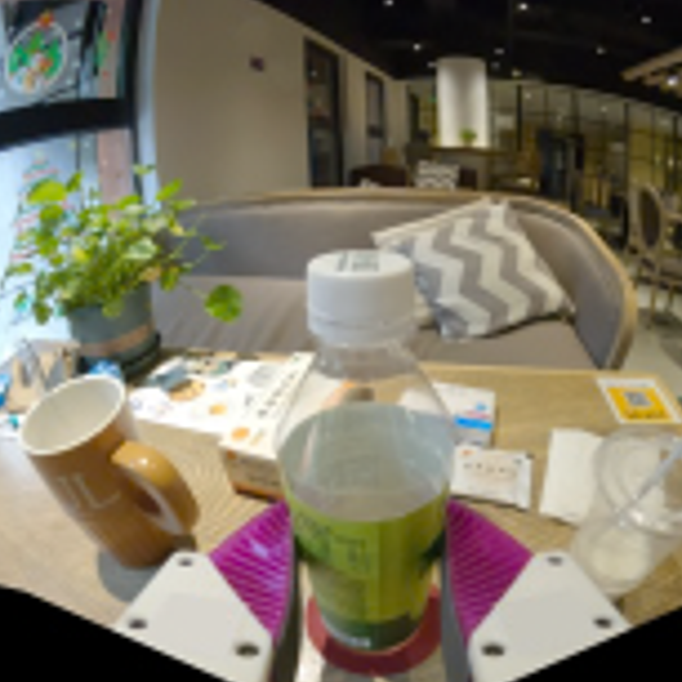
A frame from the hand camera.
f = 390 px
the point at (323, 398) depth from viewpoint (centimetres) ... 10
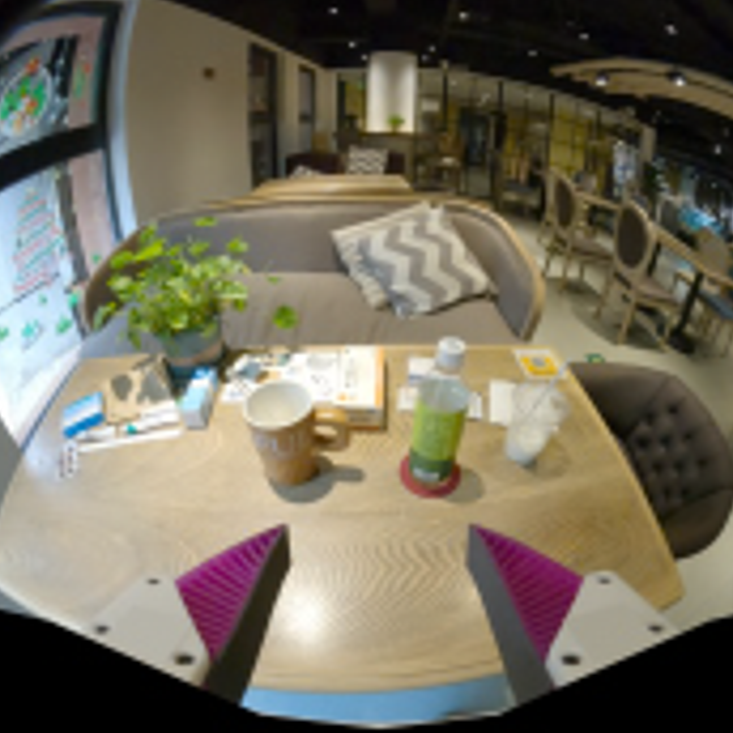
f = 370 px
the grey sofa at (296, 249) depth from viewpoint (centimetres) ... 155
